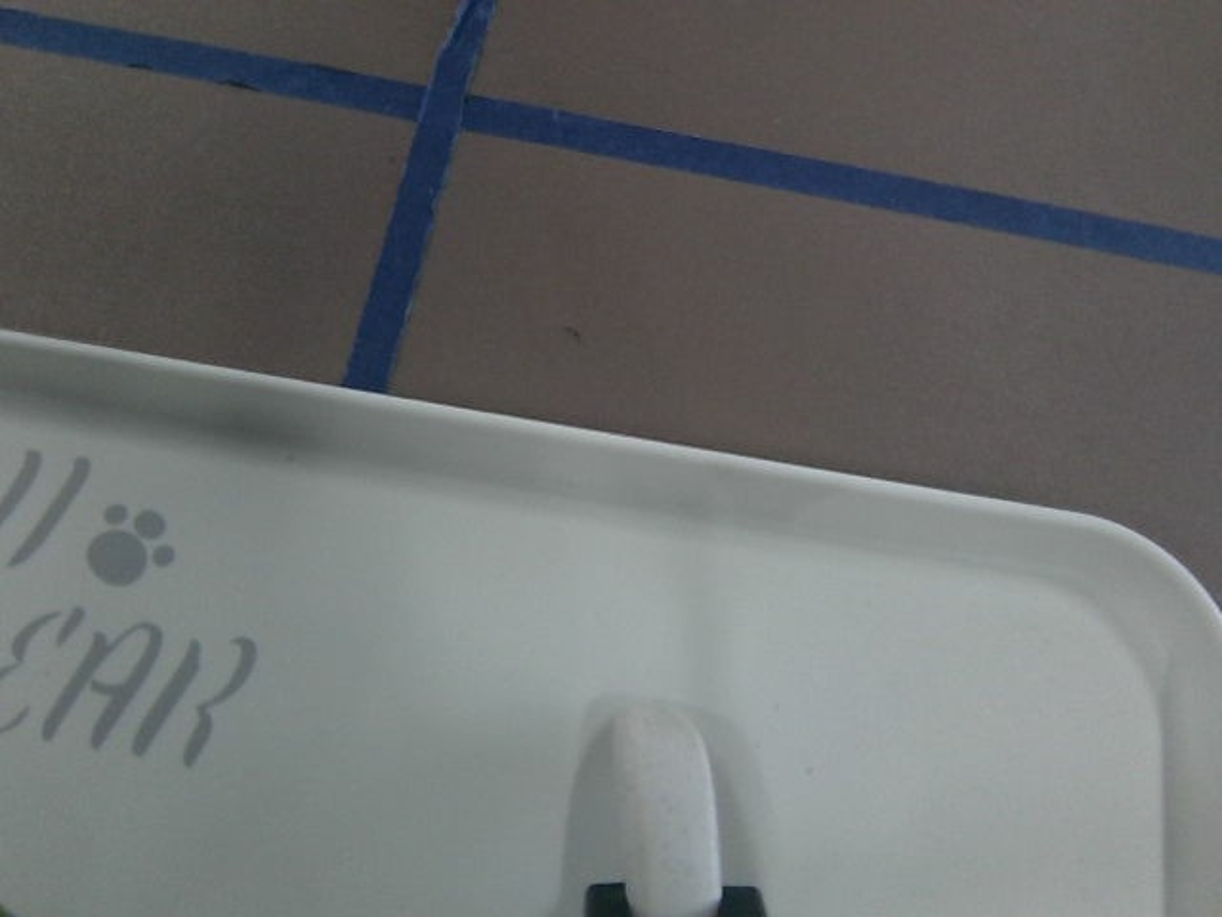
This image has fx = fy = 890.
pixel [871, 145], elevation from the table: 0.000 metres
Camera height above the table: 0.178 metres
